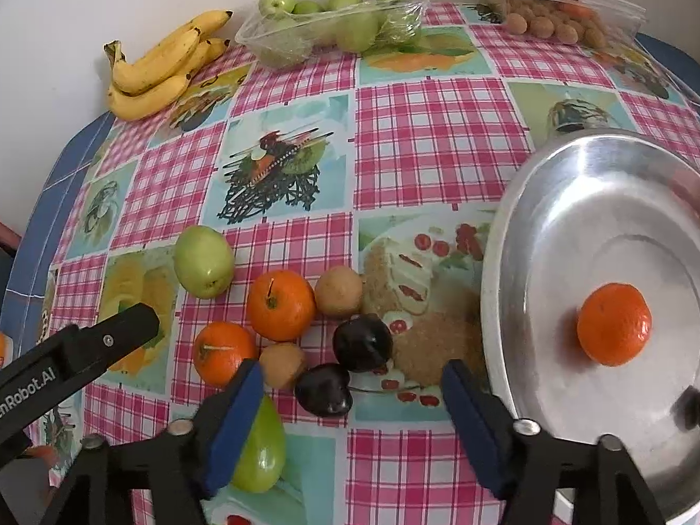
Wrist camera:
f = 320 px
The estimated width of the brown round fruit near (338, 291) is 2.4cm.
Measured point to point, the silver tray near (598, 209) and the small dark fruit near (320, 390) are 19.6cm apart.
